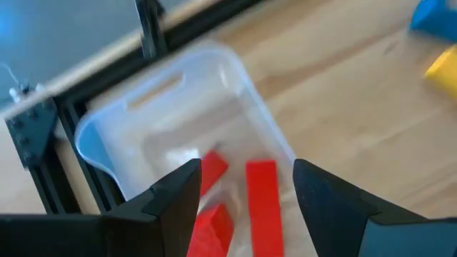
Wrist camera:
> If the small yellow block located at (441, 72) is going to bump into the red block located at (260, 168) by moving sideways, it has to move which way in the picture, left or right?
[A] right [B] left
B
> In a mirror-image copy of this picture, where would the small blue block located at (433, 21) be relative to the red block located at (260, 168): right or left?
[A] right [B] left
B
> If I nudge the small yellow block located at (441, 72) horizontally to decrease its separation from the gripper, does it move right or left?
[A] right [B] left
B
> In the camera image, does the small blue block located at (433, 21) fail to be on the gripper's left?
[A] no [B] yes
B
